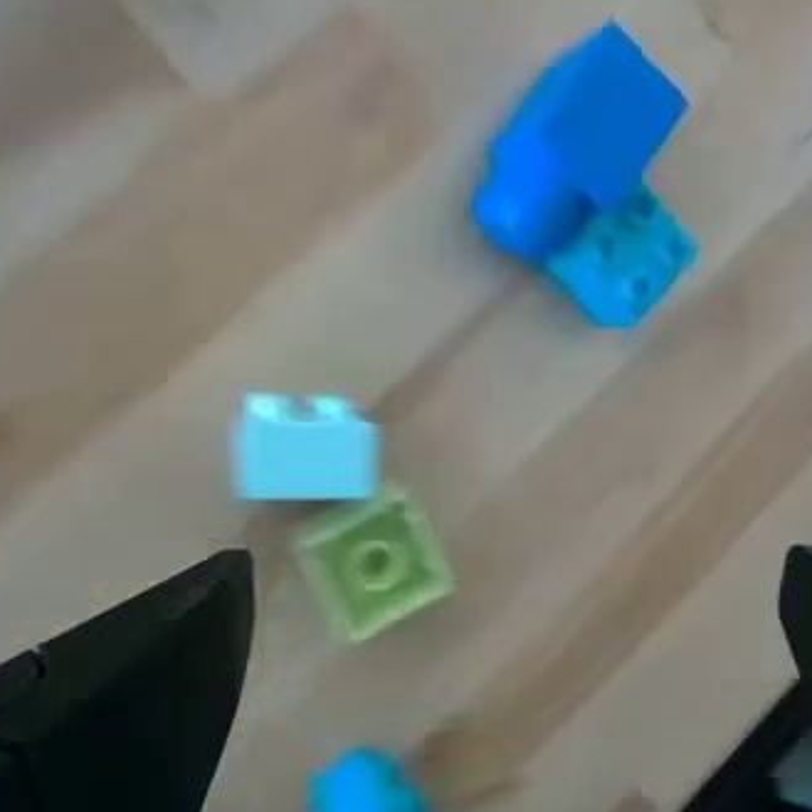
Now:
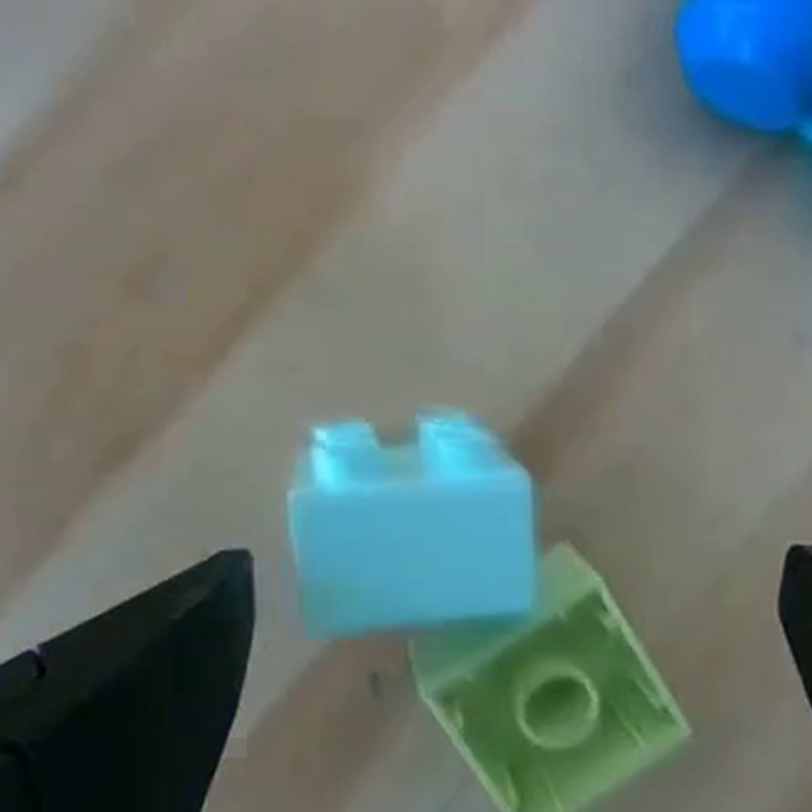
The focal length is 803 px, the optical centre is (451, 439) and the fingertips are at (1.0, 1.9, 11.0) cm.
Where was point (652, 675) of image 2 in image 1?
[435, 551]
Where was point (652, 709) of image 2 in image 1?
[432, 572]
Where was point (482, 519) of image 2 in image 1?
[349, 443]
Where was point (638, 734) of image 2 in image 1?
[425, 587]
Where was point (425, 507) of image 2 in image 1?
[319, 433]
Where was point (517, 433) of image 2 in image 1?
[371, 411]
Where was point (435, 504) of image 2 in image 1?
[325, 433]
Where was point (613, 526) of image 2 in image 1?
[422, 474]
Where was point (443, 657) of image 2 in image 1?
[317, 527]
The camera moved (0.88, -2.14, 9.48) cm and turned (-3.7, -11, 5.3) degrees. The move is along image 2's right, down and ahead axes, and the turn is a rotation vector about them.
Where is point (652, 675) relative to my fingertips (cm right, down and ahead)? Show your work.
In image 1: (435, 551)
Lens distortion: small
Corrected for the turn = (435, 551) rotated by (3.7, 11, -5.3) degrees = (598, 494)
Parallax in y = 494 - 675 = -181 px
Pixels from centre = 494 - 439 = 55 px
Depth = (focal length × move down - pixels from centre × move ahead) / parallax = (803 × (-2.14) - 55 × 9.48) / (-181) = (-1718.42 - 521.4) / (-181) = -2239.82 / (-181) = 12.4 cm
Right of the camera = (x - centre x) × depth / focal length = (652 - 451) × 12.4 / 803 = 3.1 cm
Down from the camera = (y - centre y) × depth / focal length = (675 - 439) × 12.4 / 803 = 3.6 cm
From the fingertips = (right, down, depth) - fingertips = (3.1, 3.6, 12.4) - (1.0, 1.9, 11.0) = (2.1, 1.7, 1.4) cm
Between the fingers? no
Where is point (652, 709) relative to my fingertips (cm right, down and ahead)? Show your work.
In image 1: (432, 572)
Lens distortion: small
Corrected for the turn = (432, 572) rotated by (3.7, 11, -5.3) degrees = (597, 515)
Parallax in y = 515 - 709 = -194 px
Pixels from centre = 515 - 439 = 76 px
Depth = (focal length × move down - pixels from centre × move ahead) / parallax = (803 × (-2.14) - 76 × 9.48) / (-194) = (-1718.42 - 720.48) / (-194) = -2438.9 / (-194) = 12.6 cm
Right of the camera = (x - centre x) × depth / focal length = (652 - 451) × 12.6 / 803 = 3.2 cm
Down from the camera = (y - centre y) × depth / focal length = (709 - 439) × 12.6 / 803 = 4.2 cm
From the fingertips = (right, down, depth) - fingertips = (3.2, 4.2, 12.6) - (1.0, 1.9, 11.0) = (2.2, 2.3, 1.6) cm
Between the fingers? no
